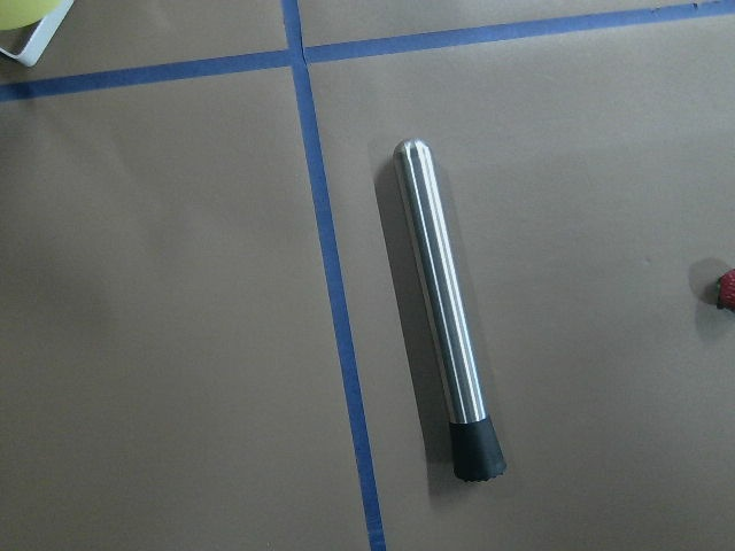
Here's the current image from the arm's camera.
**Tell me the distance from the viewpoint to the point at column 598, row 184. [millimeters] Reply in plain English.**
It's 347 mm away.

**Is the point at column 264, row 282 in excess of 770 mm from the lens? Yes or no?**
no

**What's the camera depth reading for the point at column 60, row 59 (millimeters)? Reply in plain English.**
Roughly 307 mm from the viewpoint.

**At what distance from the camera does the point at column 526, row 424 appear (millimeters)? Reply in plain English.**
345 mm from the camera.

**What's the distance to the point at column 227, row 106 from the camera position (millimeters)? Reply in plain English.**
About 319 mm.

**Depth of the point at column 691, row 240 from the viewer (millimeters)? Reply in plain English.**
I'd say 355 mm.

**What depth does the camera see the point at column 345, row 256 at (millimeters)? Reply in plain English.**
Its depth is about 329 mm.

